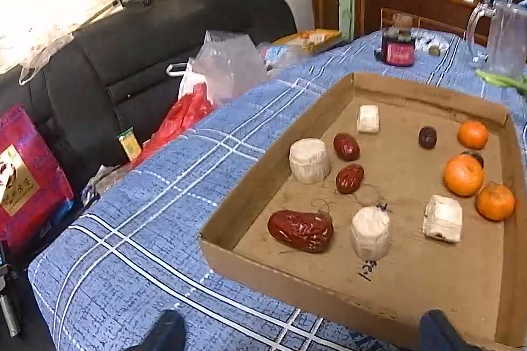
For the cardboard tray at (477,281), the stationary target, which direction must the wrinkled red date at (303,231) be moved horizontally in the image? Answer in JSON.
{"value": "right"}
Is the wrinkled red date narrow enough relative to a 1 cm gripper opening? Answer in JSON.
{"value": false}
